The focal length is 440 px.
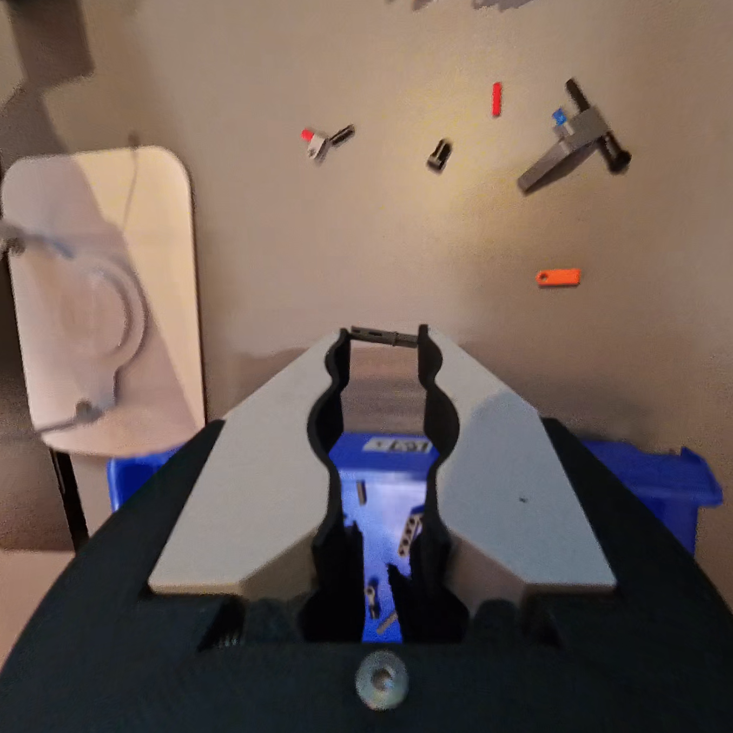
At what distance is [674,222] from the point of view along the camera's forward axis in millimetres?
230

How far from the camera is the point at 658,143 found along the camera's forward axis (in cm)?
22.7

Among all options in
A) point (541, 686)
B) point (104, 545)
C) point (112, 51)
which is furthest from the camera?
point (112, 51)

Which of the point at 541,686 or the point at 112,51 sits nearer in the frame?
the point at 541,686

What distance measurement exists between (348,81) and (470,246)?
4.92 inches

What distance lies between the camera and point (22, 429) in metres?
0.393

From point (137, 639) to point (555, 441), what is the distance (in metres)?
0.076

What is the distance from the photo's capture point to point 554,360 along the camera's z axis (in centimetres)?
25.8

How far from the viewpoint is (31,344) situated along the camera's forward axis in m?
0.369

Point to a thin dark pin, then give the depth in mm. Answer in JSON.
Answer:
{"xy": [383, 336], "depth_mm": 155}

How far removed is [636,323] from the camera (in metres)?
0.242

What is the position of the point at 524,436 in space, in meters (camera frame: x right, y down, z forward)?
(0.033, 0.015, 0.088)

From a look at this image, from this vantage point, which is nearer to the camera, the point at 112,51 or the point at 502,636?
the point at 502,636

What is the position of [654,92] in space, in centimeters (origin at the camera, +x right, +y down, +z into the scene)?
(15.1, -14.3, 22.5)

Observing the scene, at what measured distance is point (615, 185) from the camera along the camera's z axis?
236 millimetres

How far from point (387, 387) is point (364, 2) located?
230 mm

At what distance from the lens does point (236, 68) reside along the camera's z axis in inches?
11.42

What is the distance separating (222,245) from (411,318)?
0.144m
